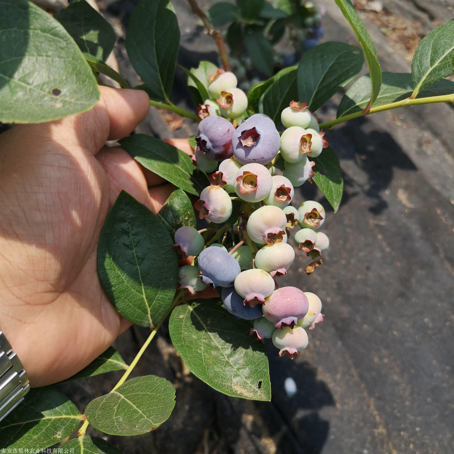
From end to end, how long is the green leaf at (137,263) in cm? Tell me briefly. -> Best guess, 5.9 cm.
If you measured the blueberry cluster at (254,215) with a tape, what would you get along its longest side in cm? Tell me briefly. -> Around 11.1 cm, longest side.
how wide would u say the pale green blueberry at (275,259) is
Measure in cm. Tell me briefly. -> Roughly 1.5 cm.
